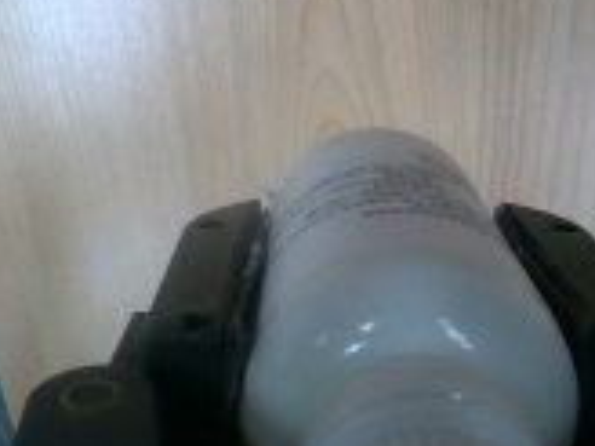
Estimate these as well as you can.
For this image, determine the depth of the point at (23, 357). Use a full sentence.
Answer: From the lens, the point at (23, 357) is about 0.28 meters away.
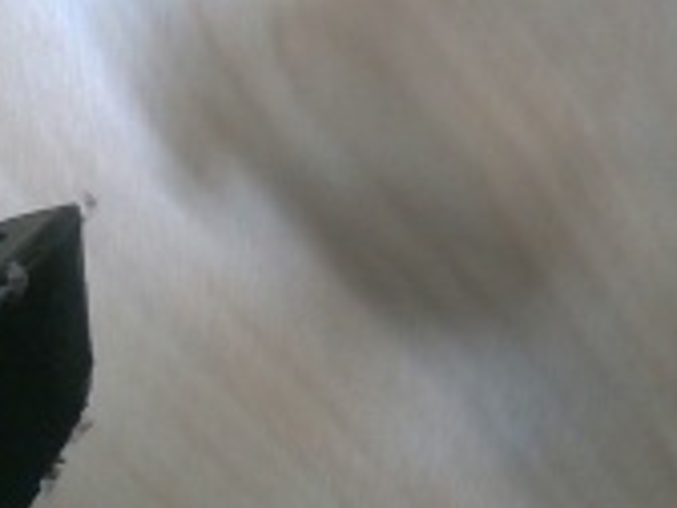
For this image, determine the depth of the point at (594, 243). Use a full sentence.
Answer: From the lens, the point at (594, 243) is about 0.13 meters away.
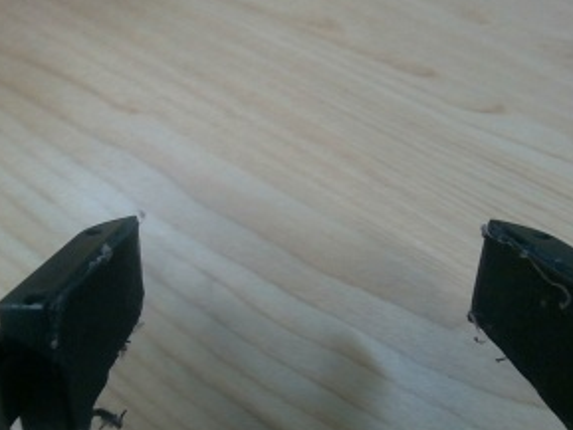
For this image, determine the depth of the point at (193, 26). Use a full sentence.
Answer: From the lens, the point at (193, 26) is about 0.18 meters away.
